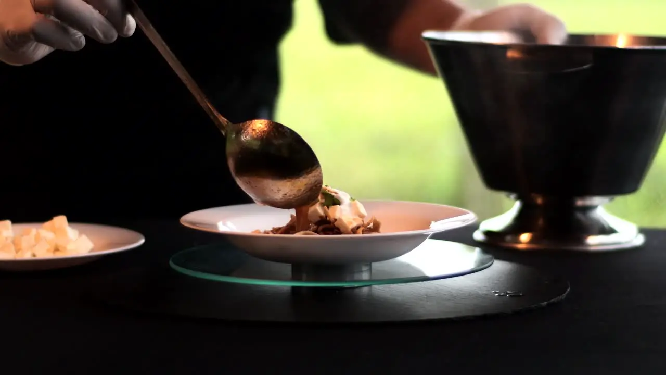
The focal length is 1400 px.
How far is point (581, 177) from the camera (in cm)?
148.0
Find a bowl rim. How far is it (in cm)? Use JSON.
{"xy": [439, 223], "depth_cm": 125.8}
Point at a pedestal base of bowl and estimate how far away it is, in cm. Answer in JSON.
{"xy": [560, 226], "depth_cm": 150.5}
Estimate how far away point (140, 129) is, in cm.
188.2
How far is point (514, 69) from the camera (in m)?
1.442
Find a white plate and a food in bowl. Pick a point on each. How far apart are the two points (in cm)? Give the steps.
White plate: at (330, 247), depth ~ 116.1 cm
Food in bowl: at (330, 217), depth ~ 124.4 cm
Difference across the image ~ 2.3 cm
Depth difference = 124.4 - 116.1 = 8.3 cm
Straight-line distance = sqrt(difference across the image**2 + depth difference**2) = sqrt(2.3**2 + 8.3**2) = 8.6 cm
